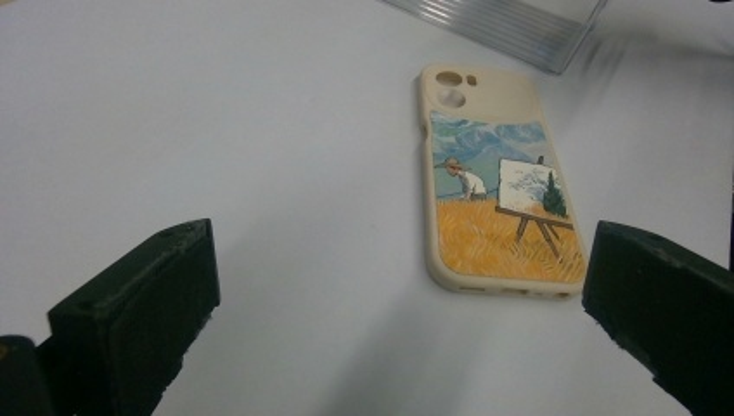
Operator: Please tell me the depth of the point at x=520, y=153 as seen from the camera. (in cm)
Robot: About 22.2 centimetres
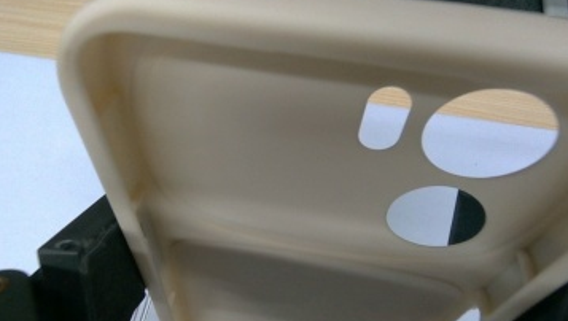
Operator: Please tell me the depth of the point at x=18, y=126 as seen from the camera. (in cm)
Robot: About 22.6 centimetres
